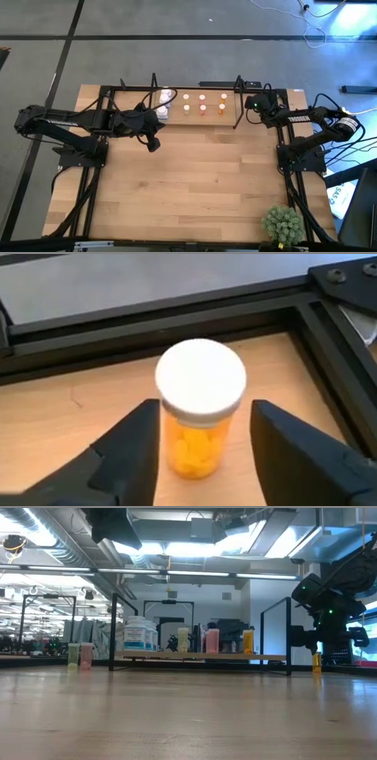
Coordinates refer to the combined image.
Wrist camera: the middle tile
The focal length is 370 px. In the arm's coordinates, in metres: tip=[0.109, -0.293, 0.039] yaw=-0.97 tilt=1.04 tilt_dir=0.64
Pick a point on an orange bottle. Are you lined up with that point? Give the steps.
Orange bottle: pixel (199, 409)
Spot straight below the gripper: (206, 414)
Offset right in the image ≈ -0.001 m
Offset up in the image ≈ -0.004 m
Image right, in the arm's axes = (cos(yaw), sin(yaw)) = (cos(-0.97), sin(-0.97)) = (0.565, -0.825)
Image up, in the arm's axes = (-sin(yaw), cos(yaw)) = (0.825, 0.565)
Move = offset right * image right + offset up * image up = -0.001 * (0.565, -0.825) + (-0.004) * (0.825, 0.565) = (-0.004, -0.001) m
Target = tip + move = (0.109, -0.293) + (-0.004, -0.001) = (0.105, -0.294) m
Distance to move = sqrt((-0.004)^2 + (-0.001)^2) = 0.004 m
Lined up (within 0.02 m)? 0.004 < 0.02, so yes
